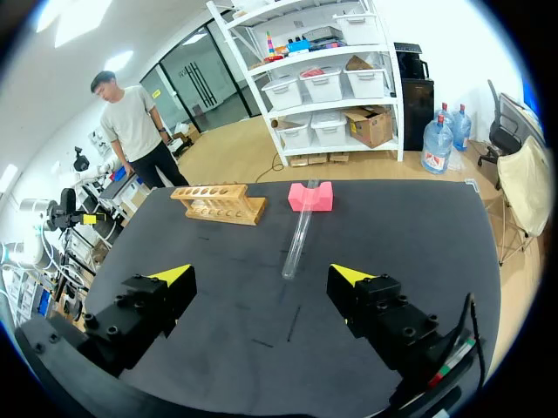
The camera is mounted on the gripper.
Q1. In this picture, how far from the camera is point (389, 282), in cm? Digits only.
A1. 6.5

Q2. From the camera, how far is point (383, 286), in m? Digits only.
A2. 0.063

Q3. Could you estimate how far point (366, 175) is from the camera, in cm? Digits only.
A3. 135.3

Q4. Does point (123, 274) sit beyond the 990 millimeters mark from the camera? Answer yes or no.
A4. No

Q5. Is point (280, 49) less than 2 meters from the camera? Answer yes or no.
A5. Yes

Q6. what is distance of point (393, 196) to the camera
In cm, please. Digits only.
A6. 30.1

